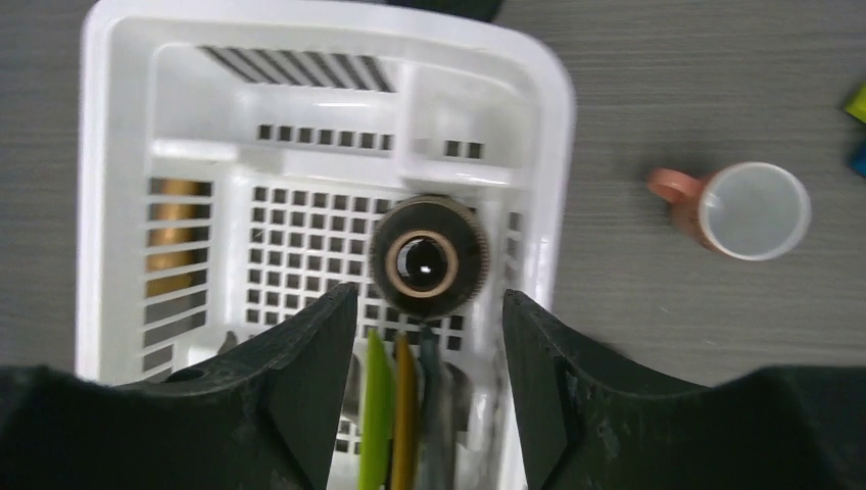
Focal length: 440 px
Prompt: How far forward must the end effector still travel before its fingertips come level with the brown bowl at x=428, y=245?
Response: ~13.8 cm

